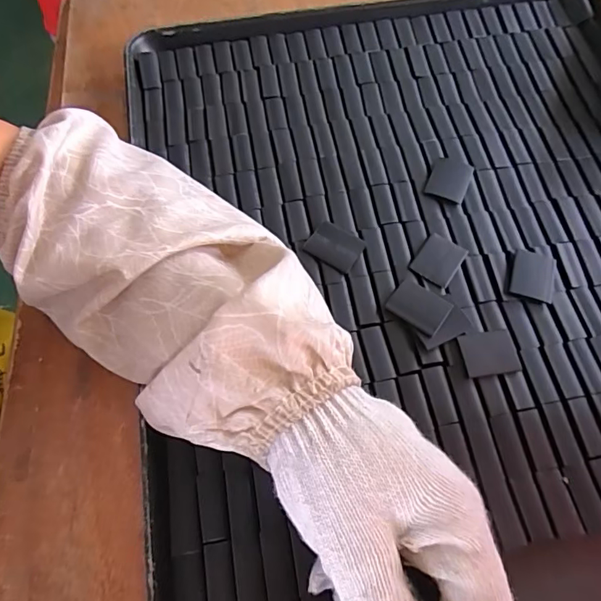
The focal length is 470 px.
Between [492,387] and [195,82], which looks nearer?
[492,387]

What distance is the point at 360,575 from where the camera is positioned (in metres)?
0.16

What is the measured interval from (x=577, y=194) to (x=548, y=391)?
0.14 m

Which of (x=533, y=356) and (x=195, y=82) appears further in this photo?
(x=195, y=82)

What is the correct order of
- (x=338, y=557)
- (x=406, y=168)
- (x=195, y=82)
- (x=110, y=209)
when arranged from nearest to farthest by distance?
(x=338, y=557), (x=110, y=209), (x=406, y=168), (x=195, y=82)

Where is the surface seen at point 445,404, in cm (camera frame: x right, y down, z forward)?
(8.3, 5.9, 26.9)

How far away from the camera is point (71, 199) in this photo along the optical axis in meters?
0.24

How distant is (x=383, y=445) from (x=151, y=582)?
0.14 metres

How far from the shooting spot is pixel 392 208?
31.8 centimetres

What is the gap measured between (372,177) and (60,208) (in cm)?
19.8

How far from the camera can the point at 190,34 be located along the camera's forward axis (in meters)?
0.38

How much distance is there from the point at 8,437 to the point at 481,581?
27.3 centimetres

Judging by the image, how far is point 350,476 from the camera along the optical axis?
6.74 inches

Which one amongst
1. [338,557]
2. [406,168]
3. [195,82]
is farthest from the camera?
[195,82]

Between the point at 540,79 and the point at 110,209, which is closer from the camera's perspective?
the point at 110,209

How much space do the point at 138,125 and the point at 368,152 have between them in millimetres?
174

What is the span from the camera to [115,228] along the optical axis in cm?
23.7

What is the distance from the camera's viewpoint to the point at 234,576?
0.24 m

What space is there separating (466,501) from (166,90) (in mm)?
347

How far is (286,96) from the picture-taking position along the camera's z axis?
36.1cm

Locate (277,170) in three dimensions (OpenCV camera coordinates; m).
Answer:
(-0.016, -0.091, 0.332)

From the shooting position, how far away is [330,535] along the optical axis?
16.8 cm

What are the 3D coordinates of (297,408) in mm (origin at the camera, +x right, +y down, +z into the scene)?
(-1, 42, 181)
